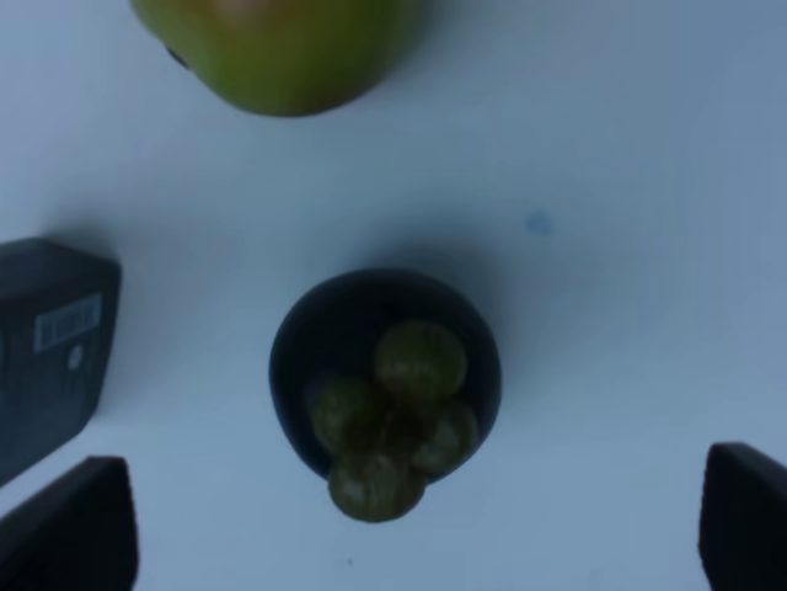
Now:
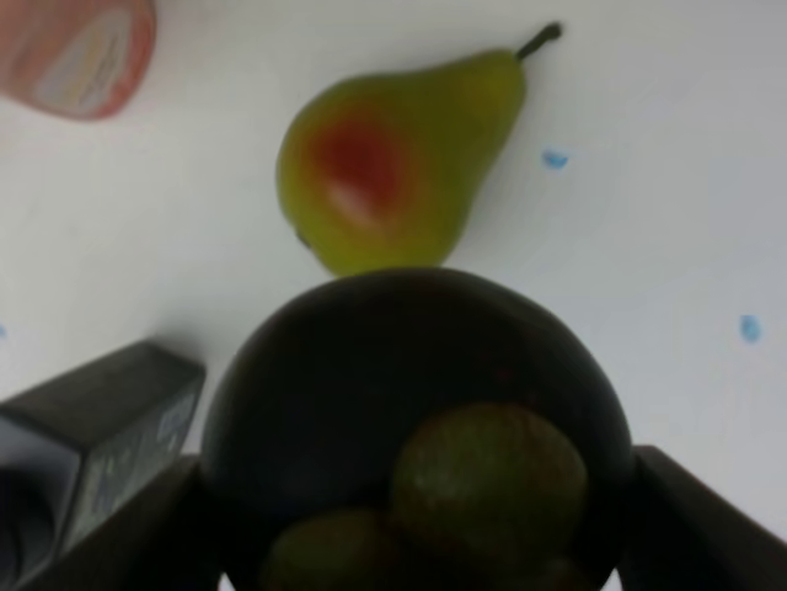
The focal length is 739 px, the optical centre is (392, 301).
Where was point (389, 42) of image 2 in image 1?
out of view
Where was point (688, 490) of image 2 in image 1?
on the gripper
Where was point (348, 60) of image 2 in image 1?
out of view
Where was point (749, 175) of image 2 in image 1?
out of view
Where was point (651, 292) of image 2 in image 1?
[741, 53]
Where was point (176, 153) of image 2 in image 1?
out of view
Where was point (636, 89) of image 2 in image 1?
out of view
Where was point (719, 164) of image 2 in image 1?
out of view
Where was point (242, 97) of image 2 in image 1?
out of view
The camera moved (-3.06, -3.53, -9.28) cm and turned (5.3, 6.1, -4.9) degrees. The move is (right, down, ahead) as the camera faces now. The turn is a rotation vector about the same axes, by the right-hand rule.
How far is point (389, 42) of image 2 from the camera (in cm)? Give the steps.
In image 1: out of view, so can't triangulate
Estimated depth ≈ 30.0 cm
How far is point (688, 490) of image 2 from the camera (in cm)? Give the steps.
In image 1: it moves with the camera, so can't triangulate
Estimated depth ≈ 11.3 cm
